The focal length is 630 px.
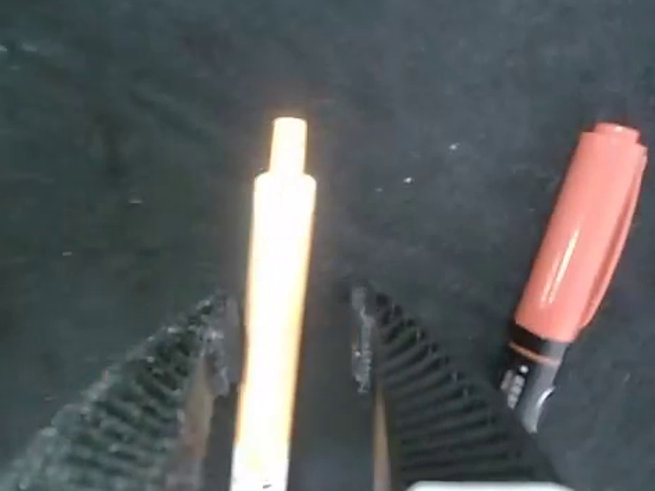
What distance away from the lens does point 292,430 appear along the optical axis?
136 mm

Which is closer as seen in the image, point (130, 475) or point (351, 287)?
point (130, 475)

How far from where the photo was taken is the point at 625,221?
4.88 inches

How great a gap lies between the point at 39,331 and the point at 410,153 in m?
0.081

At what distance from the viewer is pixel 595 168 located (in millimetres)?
122

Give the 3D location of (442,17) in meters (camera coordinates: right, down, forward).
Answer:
(0.021, -0.041, 0.115)

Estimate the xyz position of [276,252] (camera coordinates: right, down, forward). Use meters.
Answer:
(-0.010, 0.001, 0.119)

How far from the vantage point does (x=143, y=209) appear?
119mm

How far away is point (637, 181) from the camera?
0.122 m

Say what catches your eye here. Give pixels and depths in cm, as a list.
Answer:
- slim yellow-orange pen [276, 252]: 11.9 cm
- marker [579, 252]: 12.3 cm

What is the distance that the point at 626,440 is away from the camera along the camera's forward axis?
14.4cm

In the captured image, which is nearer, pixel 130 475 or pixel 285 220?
pixel 130 475

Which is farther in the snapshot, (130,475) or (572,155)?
(572,155)

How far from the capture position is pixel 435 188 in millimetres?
124

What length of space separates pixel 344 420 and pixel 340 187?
5.1 centimetres

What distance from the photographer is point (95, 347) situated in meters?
0.126

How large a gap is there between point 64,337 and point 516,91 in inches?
3.93

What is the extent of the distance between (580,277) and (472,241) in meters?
0.021
